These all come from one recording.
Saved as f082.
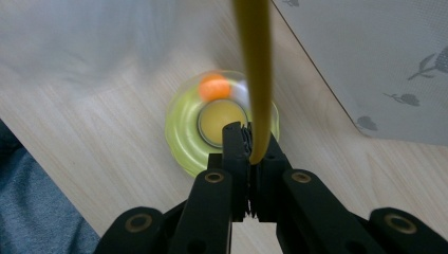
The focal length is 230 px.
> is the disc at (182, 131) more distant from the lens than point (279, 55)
no
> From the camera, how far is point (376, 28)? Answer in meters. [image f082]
0.141m
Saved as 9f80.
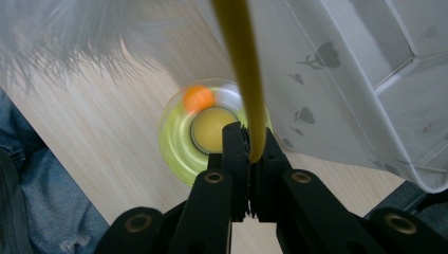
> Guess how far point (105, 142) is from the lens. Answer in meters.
0.306m
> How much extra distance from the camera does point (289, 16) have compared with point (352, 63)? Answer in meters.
0.023m
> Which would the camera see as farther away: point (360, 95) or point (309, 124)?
point (309, 124)
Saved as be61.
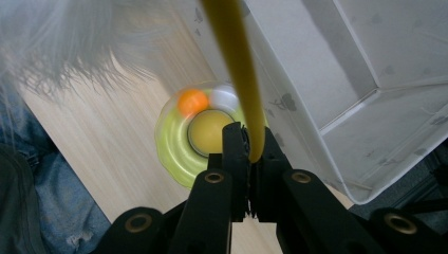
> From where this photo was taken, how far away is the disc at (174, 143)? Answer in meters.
0.163m
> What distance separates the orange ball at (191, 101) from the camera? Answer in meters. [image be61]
0.163m
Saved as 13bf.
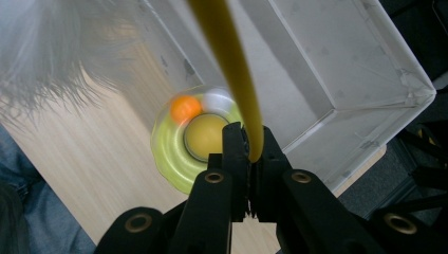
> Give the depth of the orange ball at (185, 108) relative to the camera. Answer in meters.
0.163m
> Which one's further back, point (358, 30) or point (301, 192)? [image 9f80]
point (358, 30)
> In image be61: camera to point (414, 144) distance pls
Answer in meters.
0.249m
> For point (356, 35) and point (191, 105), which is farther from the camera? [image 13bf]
point (356, 35)
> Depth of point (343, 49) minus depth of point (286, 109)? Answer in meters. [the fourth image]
-0.069m
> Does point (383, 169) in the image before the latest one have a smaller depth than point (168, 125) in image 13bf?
no
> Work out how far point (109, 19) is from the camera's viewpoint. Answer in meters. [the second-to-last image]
0.360m
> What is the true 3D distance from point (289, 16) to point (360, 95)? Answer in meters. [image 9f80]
0.076m
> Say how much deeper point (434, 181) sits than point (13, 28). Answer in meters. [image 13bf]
0.872m
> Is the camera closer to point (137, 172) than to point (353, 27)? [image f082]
no
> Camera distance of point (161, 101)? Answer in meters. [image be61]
0.372m
